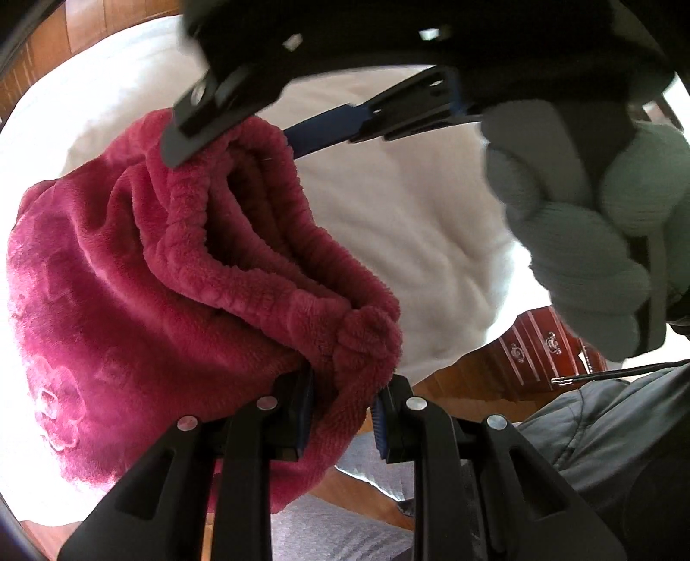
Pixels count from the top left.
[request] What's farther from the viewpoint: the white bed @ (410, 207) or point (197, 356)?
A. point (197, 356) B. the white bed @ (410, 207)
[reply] B
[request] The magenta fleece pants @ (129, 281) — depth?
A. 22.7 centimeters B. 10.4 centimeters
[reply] B
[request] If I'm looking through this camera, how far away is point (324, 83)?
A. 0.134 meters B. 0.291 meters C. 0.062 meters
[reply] B
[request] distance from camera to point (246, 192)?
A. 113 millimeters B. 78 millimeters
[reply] A
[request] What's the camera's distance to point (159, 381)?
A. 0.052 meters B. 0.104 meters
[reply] B
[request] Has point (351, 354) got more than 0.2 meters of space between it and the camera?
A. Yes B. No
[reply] B
